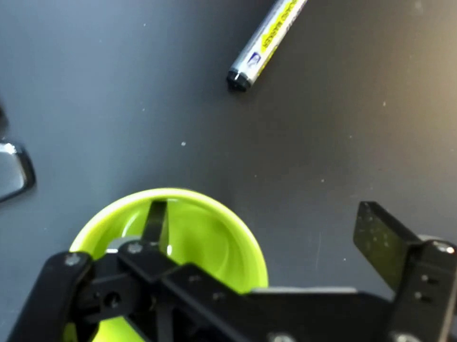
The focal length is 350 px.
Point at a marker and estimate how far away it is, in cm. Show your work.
Location: (249, 64)
Endpoints: (254, 34), (275, 49)
Size in the image = √((275 − 254)² + (49 − 34)²) = 26 px
Physical size ≈ 1.7 cm
Depth = focal length × physical size / size in the image = 350 × 1.7 / 26 = 22.9 cm
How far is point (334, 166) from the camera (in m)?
0.247
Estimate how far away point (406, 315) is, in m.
0.076
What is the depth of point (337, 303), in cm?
9.1
